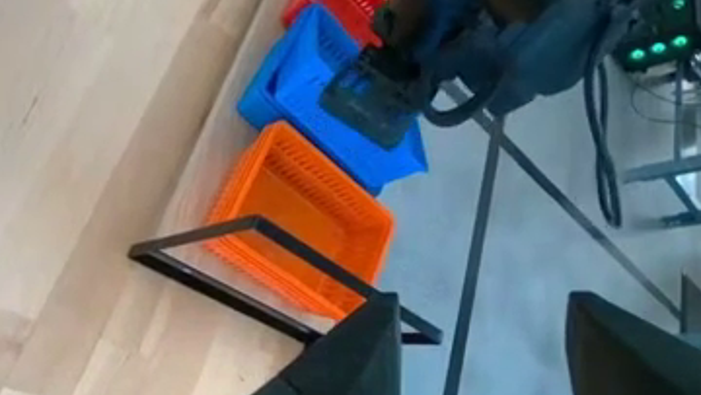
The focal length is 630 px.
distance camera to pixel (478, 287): 7.4 ft
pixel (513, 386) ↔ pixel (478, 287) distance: 1.4 ft
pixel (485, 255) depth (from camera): 7.7 ft
